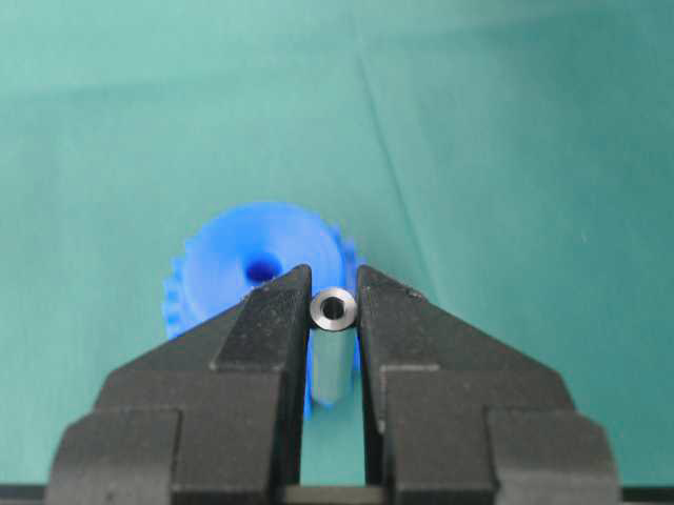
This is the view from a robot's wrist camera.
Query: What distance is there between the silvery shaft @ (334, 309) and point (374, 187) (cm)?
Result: 18.7 centimeters
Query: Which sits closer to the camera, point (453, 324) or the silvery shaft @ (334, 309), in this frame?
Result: point (453, 324)
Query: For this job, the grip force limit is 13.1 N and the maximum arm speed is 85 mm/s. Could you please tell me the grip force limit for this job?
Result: The grip force limit is 13.1 N.
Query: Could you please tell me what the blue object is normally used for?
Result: Transmitting rotation in a mechanism
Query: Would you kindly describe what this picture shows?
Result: A dark two-fingered gripper holds a silvery cylindrical part with a hole in its end, above a blue gear on a green surface.
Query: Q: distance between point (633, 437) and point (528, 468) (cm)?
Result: 20.7 centimeters
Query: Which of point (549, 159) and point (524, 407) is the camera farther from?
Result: point (549, 159)
